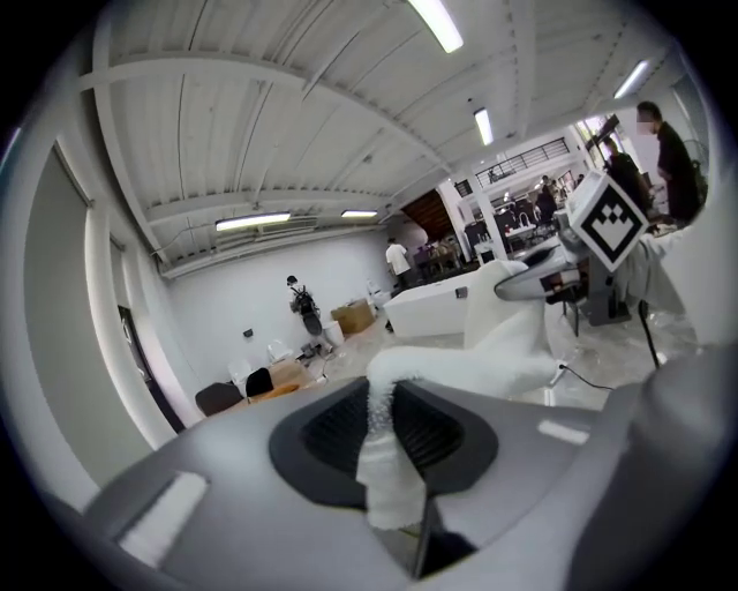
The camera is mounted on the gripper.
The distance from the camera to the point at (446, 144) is 2.58 meters.
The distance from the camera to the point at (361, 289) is 5.15 meters.
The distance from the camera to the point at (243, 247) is 2.76 meters.
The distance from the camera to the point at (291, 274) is 3.77 meters.
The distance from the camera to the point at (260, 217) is 2.19 meters.
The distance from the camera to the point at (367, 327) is 4.04 meters.
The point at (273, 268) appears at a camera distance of 3.52 meters.
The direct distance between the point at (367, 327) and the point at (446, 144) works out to 4.25 meters.
